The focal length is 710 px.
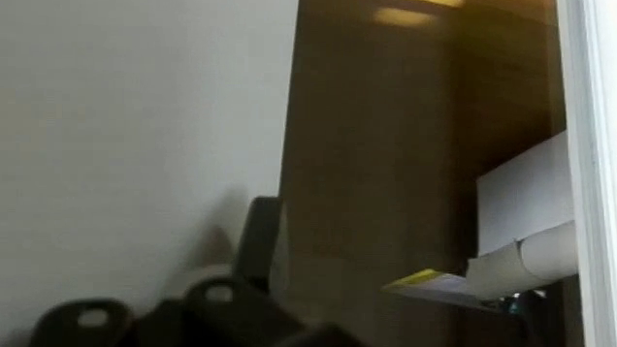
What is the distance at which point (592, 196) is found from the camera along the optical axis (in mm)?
866

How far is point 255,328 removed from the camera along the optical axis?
108mm

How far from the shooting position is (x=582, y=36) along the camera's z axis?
94.3cm

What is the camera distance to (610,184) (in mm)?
847

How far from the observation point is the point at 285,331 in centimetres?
10.5

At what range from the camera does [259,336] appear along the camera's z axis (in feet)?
0.344

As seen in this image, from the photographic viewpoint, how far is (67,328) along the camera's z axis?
0.357 feet

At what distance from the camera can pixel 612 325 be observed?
0.794 m
